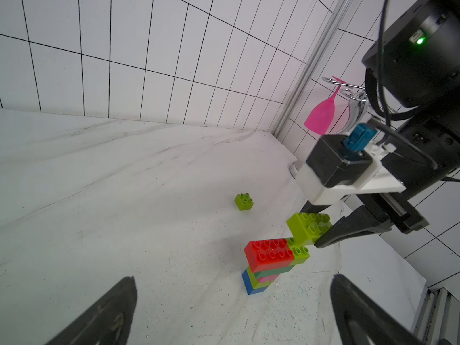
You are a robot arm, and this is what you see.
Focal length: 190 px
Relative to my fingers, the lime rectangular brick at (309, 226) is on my right.
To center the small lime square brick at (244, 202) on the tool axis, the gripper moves 3.5 centimetres to the right and 16.0 centimetres down.
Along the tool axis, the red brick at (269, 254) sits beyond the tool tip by 12.2 centimetres.
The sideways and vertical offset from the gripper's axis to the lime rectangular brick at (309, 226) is 9.4 centimetres to the right and 6.6 centimetres down.
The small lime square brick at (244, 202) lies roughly 33.7 centimetres from the fingertips.
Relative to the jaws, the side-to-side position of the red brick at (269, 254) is 5.4 centimetres to the right.
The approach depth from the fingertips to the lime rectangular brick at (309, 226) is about 11.3 centimetres.
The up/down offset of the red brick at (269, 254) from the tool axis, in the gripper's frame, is 11.8 centimetres down.
